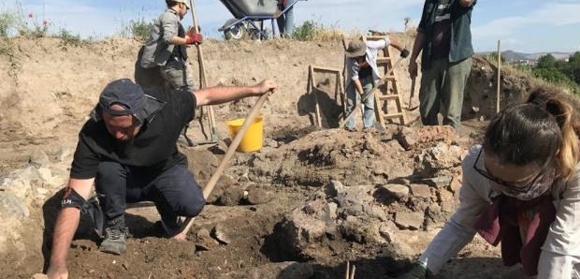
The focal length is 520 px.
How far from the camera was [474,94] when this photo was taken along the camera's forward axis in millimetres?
10809

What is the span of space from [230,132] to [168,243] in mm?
3681

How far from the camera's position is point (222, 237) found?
138 inches

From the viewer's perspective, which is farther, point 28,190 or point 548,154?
point 28,190

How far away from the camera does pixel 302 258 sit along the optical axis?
3.16 metres

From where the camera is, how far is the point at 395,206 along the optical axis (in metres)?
3.78

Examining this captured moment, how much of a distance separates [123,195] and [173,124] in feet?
1.92

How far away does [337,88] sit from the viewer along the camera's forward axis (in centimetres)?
1034

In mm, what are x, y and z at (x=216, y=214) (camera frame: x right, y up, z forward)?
(-590, -605, 4198)

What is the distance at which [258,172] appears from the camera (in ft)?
19.1

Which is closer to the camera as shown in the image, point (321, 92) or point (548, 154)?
point (548, 154)

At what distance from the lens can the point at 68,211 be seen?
2968 millimetres

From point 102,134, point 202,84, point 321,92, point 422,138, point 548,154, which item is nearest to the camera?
point 548,154

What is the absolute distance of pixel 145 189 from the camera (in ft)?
11.7

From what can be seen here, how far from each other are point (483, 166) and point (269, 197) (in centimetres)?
286

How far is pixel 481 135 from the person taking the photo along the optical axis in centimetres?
212

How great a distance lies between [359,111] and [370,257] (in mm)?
7001

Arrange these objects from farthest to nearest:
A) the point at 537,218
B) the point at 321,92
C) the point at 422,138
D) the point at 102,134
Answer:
the point at 321,92 → the point at 422,138 → the point at 102,134 → the point at 537,218

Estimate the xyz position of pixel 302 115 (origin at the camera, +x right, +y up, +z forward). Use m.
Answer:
(0.24, 0.46, 10.10)

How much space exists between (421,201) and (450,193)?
0.28 m

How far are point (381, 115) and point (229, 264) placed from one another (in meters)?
7.00

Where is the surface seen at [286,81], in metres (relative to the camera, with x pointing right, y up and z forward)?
(-0.06, 1.09, 10.01)

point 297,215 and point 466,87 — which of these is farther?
point 466,87
